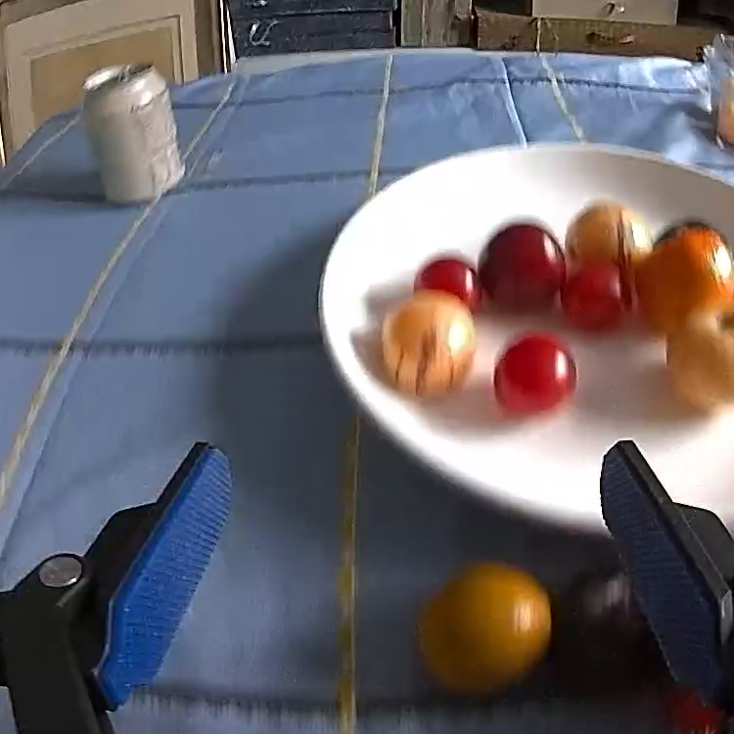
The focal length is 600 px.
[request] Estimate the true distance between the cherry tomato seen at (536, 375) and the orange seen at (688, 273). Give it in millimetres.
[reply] 84mm
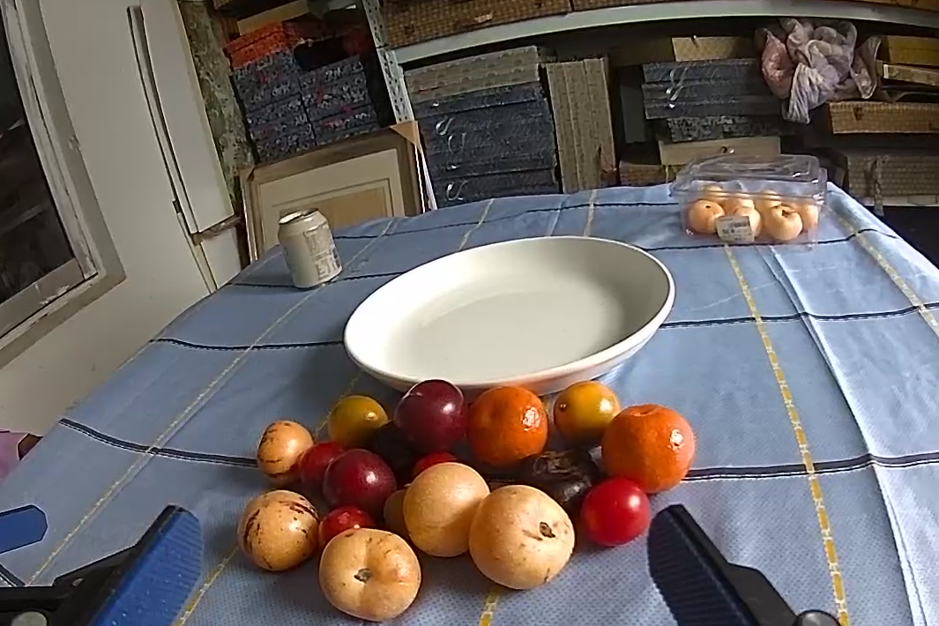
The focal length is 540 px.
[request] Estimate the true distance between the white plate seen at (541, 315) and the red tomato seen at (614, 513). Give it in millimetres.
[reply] 236mm
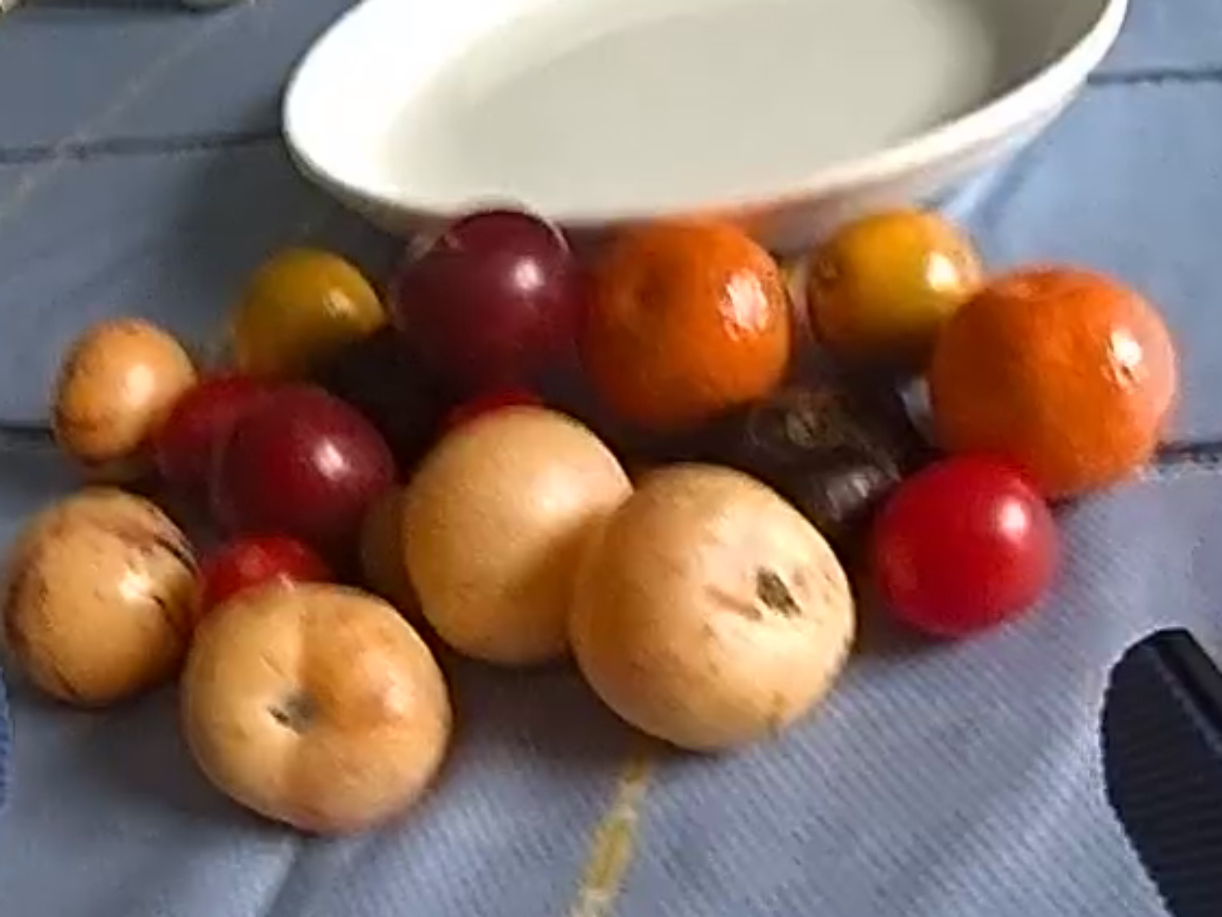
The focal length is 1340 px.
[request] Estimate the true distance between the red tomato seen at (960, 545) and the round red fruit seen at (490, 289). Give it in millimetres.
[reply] 105mm
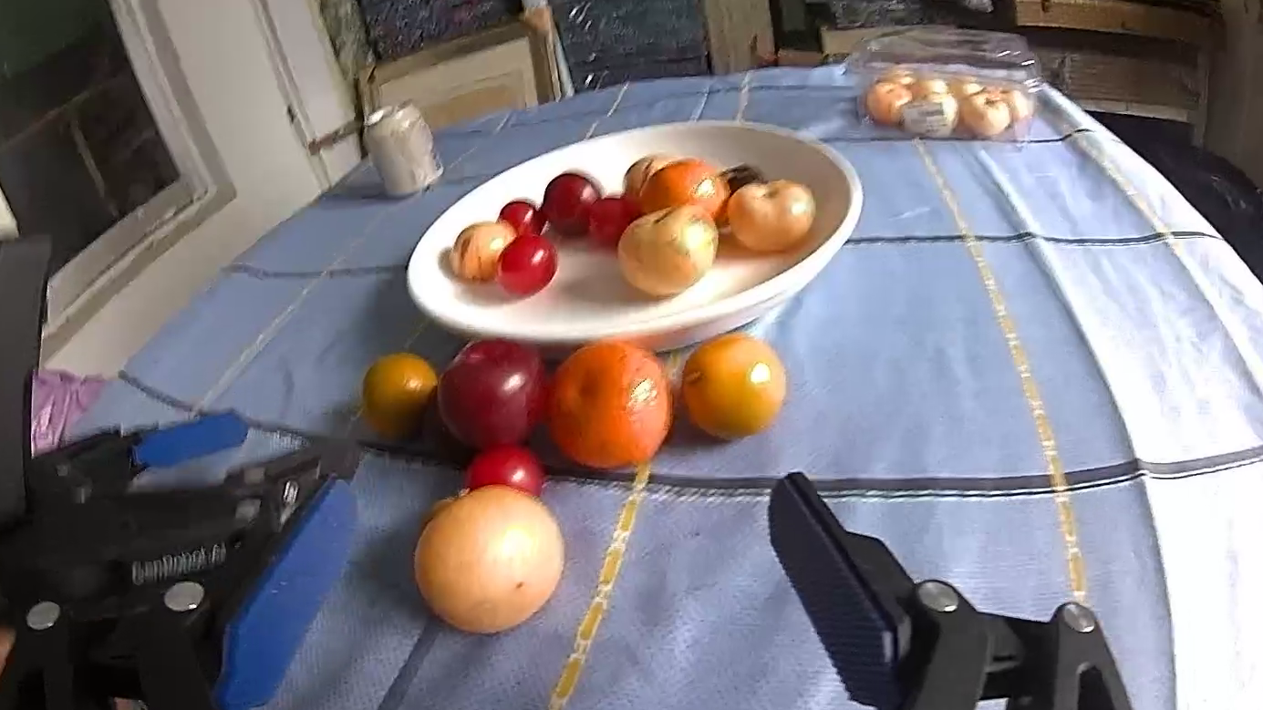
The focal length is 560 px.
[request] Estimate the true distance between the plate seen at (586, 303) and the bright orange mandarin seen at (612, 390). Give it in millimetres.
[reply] 102mm
